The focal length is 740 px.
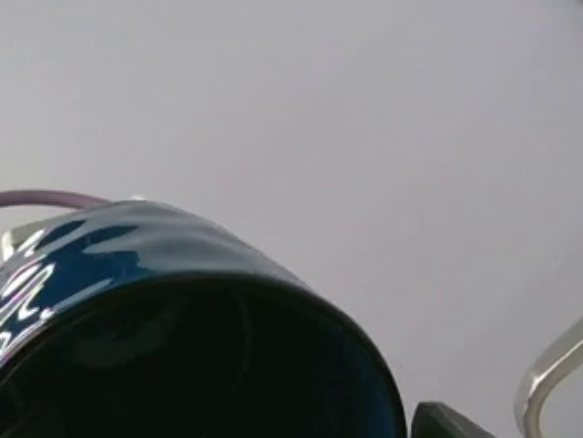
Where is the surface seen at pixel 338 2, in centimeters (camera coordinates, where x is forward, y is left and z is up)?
(80.0, -4.7, 22.0)

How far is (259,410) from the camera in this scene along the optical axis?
196 mm

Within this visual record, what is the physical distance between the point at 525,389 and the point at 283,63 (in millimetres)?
493

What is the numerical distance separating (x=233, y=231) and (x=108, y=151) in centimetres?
15.0

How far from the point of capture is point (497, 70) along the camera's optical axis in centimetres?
83.1

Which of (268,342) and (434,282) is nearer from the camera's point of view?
(268,342)

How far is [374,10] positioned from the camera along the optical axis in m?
0.807

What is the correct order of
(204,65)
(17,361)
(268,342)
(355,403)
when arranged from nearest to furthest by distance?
1. (17,361)
2. (355,403)
3. (268,342)
4. (204,65)

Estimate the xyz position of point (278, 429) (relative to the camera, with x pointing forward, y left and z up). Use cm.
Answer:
(18.9, 0.3, -5.5)

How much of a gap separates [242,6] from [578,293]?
48.3cm

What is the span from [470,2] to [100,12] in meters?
0.385

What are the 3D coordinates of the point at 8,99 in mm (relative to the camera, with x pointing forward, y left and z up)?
(738, 281, 118)

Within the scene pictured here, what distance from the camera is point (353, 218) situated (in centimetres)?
80.1

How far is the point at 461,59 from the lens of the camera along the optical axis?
824mm

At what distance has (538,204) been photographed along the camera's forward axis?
839 millimetres

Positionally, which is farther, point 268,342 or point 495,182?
point 495,182

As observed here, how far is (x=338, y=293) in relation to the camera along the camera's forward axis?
797mm

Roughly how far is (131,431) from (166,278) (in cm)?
9.1

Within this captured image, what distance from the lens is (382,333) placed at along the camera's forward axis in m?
0.806

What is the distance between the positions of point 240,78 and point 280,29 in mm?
65

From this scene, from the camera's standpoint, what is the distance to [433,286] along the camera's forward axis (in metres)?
0.816

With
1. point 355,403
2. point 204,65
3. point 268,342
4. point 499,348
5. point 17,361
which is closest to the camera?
point 17,361

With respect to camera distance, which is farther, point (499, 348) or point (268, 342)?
point (499, 348)
